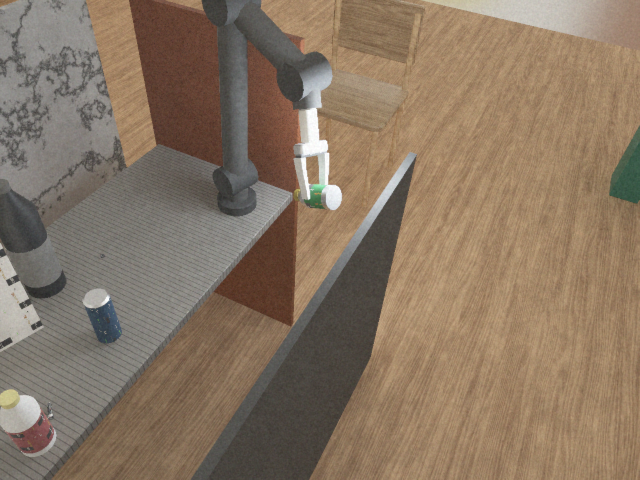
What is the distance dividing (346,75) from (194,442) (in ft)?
5.946

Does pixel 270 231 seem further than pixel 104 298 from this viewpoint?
Yes

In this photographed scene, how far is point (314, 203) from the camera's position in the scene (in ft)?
3.970

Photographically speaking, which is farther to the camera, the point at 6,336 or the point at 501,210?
the point at 501,210

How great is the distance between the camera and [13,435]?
2.983ft

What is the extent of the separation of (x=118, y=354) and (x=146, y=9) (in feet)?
2.974

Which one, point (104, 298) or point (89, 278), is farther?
point (89, 278)

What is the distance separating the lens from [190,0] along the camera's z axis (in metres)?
4.376

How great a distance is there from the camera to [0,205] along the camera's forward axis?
106.0 cm

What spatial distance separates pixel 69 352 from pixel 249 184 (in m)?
0.617

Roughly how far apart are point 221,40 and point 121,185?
2.039ft

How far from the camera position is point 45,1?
54.53 inches

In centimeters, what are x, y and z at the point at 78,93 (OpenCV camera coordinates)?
(-74.0, -44.9, 159.1)

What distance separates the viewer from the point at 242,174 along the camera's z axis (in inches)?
55.59

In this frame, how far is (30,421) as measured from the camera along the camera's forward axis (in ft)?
2.971

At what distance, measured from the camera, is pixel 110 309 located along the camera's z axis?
3.601 feet

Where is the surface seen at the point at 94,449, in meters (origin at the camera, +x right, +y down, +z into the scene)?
(-0.716, 0.665, 1.649)
